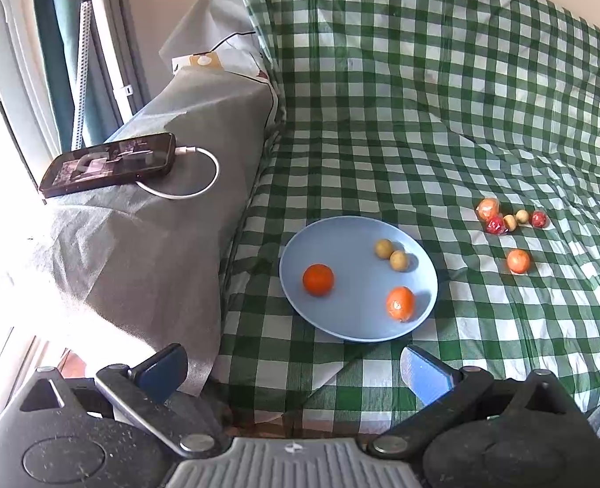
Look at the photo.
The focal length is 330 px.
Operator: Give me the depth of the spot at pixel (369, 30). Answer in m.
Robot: 0.584 metres
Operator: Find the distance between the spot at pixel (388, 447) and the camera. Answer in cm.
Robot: 5.6 centimetres
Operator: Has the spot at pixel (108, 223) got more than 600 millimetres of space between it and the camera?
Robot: no
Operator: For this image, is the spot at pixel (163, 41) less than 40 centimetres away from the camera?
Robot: no
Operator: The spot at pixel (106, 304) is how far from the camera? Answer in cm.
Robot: 22.3 centimetres
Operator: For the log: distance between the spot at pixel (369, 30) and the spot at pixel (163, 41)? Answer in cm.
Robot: 63.4 centimetres
